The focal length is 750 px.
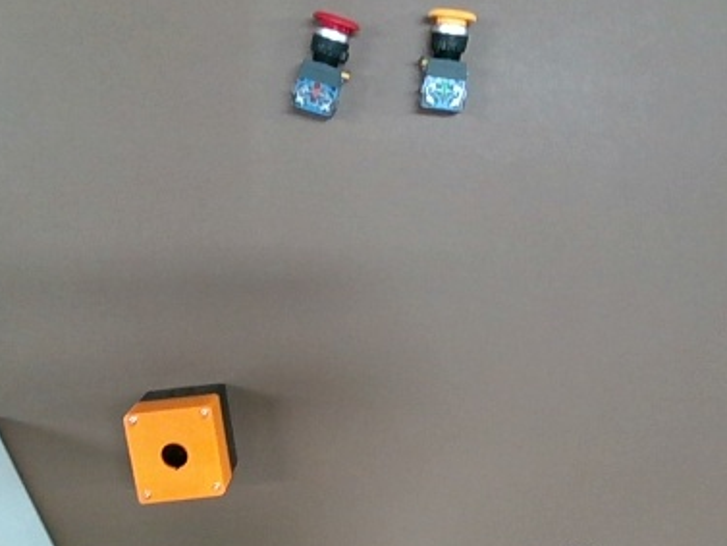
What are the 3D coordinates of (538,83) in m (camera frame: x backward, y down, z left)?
(-0.616, -0.156, -0.145)

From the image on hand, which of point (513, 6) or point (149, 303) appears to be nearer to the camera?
point (513, 6)

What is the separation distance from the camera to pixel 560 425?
663 mm

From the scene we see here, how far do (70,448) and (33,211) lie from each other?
8.37 inches

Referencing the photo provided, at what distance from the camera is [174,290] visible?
2.130ft

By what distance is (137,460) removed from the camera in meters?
0.608

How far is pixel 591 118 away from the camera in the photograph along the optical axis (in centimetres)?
62.0

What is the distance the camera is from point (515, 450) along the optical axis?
667 millimetres

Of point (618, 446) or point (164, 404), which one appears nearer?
point (164, 404)

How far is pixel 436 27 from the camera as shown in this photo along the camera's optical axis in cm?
58.9

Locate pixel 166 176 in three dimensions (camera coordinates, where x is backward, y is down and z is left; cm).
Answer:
(-63.4, -8.0, 16.4)

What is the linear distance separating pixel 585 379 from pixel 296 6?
1.318ft

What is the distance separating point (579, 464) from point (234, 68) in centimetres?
45.9

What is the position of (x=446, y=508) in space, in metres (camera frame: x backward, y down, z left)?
(-0.677, 0.216, -0.076)

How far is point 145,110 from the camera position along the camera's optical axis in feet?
2.054

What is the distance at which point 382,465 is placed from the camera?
0.671m

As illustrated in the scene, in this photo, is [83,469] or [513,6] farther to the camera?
[83,469]

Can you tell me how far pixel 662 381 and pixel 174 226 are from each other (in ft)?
1.472

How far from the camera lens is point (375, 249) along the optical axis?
2.103ft

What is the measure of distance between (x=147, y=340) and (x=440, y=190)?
28.5 centimetres

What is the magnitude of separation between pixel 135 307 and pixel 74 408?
4.29 inches
